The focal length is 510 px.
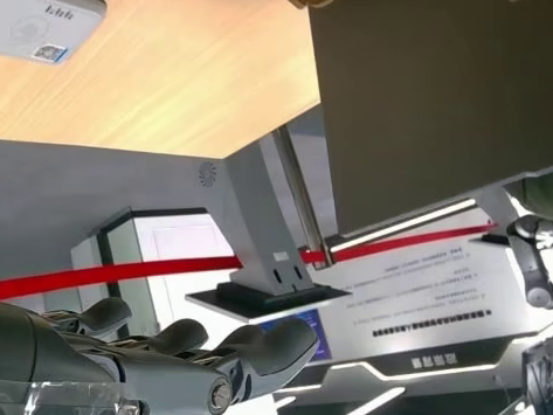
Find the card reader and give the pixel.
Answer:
(9,9)

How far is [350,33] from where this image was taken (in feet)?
1.377

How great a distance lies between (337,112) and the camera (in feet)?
1.349

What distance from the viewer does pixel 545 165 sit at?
0.975 feet

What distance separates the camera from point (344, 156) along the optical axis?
1.297 ft

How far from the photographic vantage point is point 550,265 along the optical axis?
8.237 feet

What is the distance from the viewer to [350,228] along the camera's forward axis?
37.7 cm

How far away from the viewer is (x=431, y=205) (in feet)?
1.113
